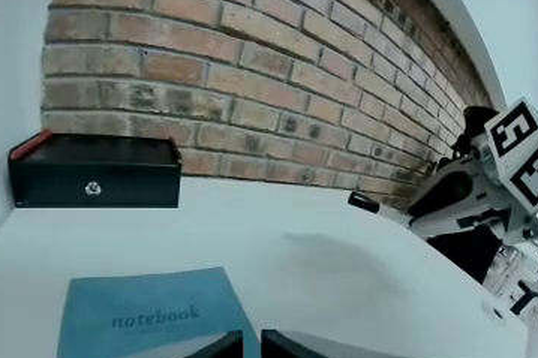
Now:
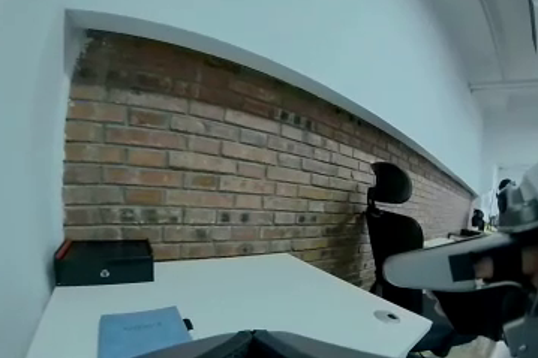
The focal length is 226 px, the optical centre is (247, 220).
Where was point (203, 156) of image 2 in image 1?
[274, 23]
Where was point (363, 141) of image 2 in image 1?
[457, 77]
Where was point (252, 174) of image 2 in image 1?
[337, 70]
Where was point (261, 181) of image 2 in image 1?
[346, 85]
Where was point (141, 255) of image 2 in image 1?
[161, 162]
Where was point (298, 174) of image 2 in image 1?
[389, 90]
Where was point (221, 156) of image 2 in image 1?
[300, 31]
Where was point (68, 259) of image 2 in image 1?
[37, 160]
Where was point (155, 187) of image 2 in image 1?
[192, 56]
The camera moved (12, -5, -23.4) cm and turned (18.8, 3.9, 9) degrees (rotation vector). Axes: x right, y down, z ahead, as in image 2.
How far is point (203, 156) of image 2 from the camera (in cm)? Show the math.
Match in image 1: (274, 23)
Lens distortion: too large to triangulate
Depth by eye ~ 71.5 cm
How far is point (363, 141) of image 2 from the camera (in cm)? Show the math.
Match in image 1: (457, 77)
Lens distortion: too large to triangulate
Depth by eye ~ 113.2 cm
